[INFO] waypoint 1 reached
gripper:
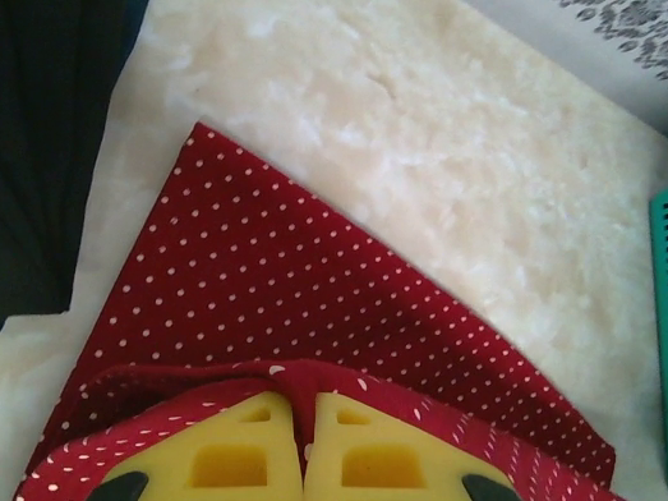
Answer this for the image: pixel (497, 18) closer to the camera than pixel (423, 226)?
Nope.
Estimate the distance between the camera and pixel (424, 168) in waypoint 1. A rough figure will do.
371 mm.
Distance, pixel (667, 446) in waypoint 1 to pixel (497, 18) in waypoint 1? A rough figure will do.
406 mm.
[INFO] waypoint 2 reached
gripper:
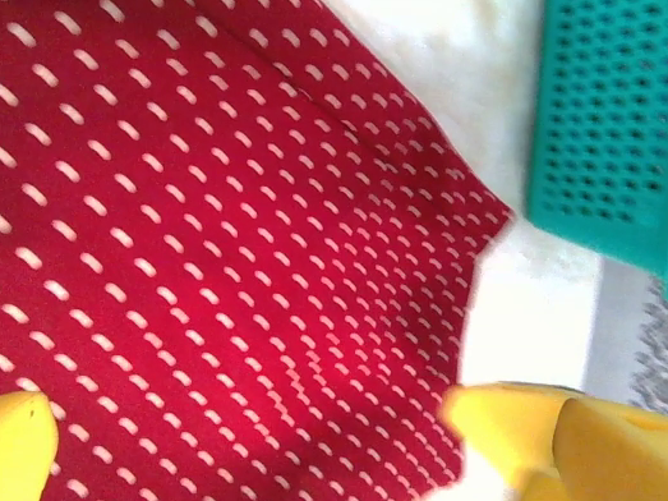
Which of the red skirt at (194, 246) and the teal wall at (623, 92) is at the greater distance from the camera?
The teal wall.
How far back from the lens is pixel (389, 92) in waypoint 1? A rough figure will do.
364 mm.
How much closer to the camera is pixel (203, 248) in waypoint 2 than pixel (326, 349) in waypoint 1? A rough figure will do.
122 mm.
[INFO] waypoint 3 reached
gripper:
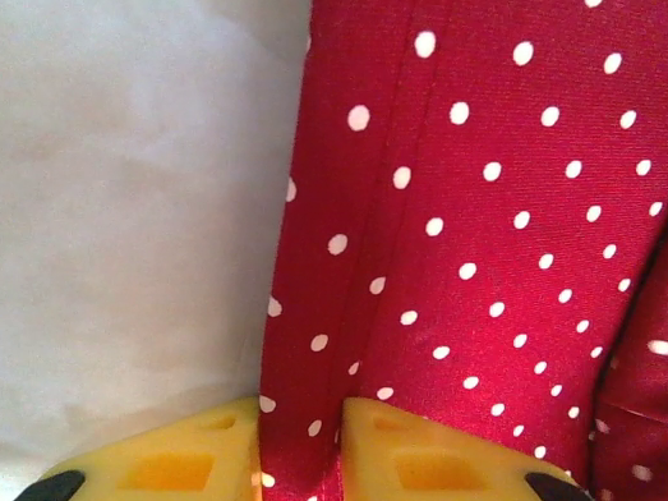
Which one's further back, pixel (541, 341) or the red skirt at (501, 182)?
Pixel (541, 341).
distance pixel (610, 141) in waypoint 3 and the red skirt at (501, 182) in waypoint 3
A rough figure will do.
21 mm.
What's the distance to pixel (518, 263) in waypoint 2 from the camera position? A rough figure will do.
408 mm.
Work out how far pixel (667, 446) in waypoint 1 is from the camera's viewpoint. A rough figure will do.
466 mm.
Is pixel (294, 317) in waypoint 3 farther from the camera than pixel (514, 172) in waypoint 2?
Nope.
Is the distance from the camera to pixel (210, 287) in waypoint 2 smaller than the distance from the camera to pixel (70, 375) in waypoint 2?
Nope.
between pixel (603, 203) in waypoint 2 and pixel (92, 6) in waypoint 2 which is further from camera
Pixel (603, 203) in waypoint 2.
